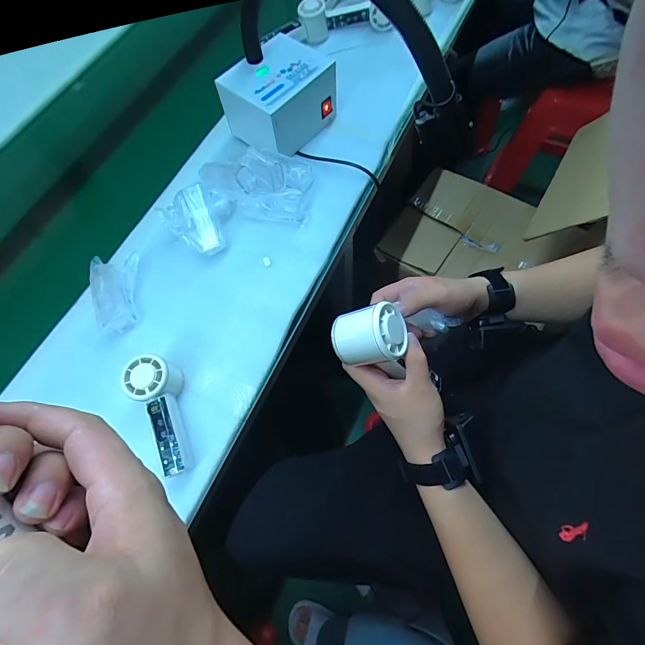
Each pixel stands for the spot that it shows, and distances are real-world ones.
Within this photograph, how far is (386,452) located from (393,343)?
369 mm

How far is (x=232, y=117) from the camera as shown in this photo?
23.24 inches

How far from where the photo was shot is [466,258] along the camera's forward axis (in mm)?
975

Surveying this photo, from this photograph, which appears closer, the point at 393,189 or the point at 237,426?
the point at 237,426

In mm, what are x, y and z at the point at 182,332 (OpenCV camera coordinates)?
(-204, 14, 514)

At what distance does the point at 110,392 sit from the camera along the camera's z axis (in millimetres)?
510

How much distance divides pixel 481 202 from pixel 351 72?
0.606 m

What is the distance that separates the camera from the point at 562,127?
951mm

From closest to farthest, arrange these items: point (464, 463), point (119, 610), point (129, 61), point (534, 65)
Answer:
point (119, 610) < point (464, 463) < point (129, 61) < point (534, 65)

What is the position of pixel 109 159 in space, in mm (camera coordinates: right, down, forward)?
(-653, -500, 1081)

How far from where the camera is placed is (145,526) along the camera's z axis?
0.142 metres

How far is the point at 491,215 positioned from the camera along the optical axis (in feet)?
3.341

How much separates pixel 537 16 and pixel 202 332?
1032 millimetres

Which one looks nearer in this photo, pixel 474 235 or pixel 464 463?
pixel 464 463

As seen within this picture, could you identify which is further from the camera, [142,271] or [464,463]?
[142,271]

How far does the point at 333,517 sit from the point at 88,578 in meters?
0.573

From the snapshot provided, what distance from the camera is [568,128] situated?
3.131 feet

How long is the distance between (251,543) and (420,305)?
0.482 meters

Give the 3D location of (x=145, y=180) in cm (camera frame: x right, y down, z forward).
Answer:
(-57.5, -46.3, 114.5)

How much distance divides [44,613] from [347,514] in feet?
1.931

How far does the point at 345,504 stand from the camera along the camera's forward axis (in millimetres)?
619

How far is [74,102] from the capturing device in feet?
2.954

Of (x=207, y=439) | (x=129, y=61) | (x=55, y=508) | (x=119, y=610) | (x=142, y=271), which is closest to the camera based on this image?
(x=119, y=610)
